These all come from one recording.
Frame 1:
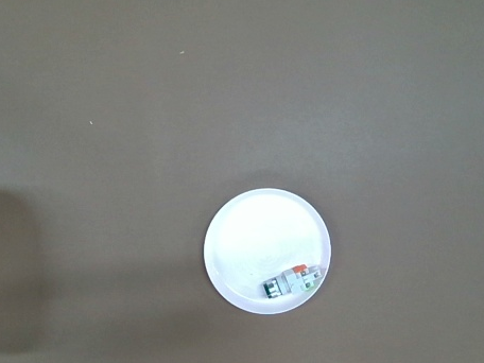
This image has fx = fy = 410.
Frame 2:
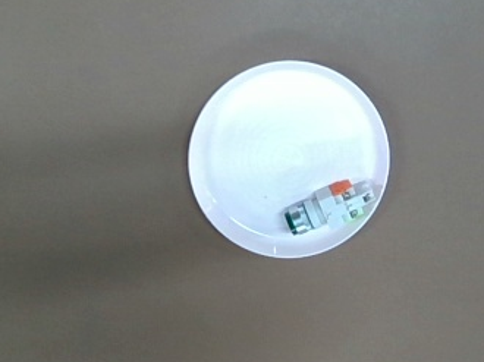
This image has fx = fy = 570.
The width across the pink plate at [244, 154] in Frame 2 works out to 18.5cm.
